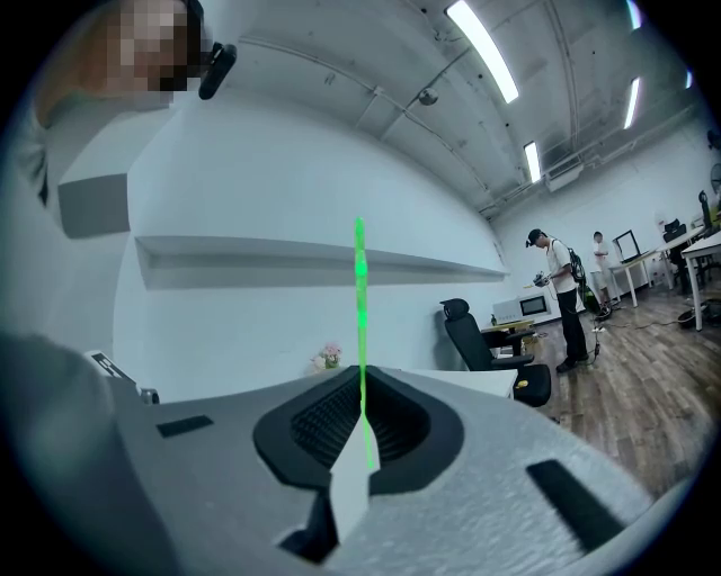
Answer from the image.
the camera and pixel (313,179) more than 0.7 m apart? Yes.
Pick the farther one: pixel (492,212) or pixel (412,136). pixel (492,212)
Quick check: how far is pixel (323,270) from pixel (444,257)? Report lengths in m. A rough figure will do. Just the number. 1.1
how far away is pixel (313,179) from pixel (428,232)
Report lengths in m. A rough figure will do. Just the number. 1.0
Is pixel (444,257) nearer than 0.9 m to the camera or not? No.
distance from camera to pixel (428,232)? Report lengths in m. A rough figure will do. Just the number. 1.4
From this vantage point, how far off is pixel (410,135)? Report lengths in m. A rough figure will do. Just the number. 1.7
How far back from the lens is pixel (323,270)? Report lengths in m. A rough figure will do. Just the number. 0.9
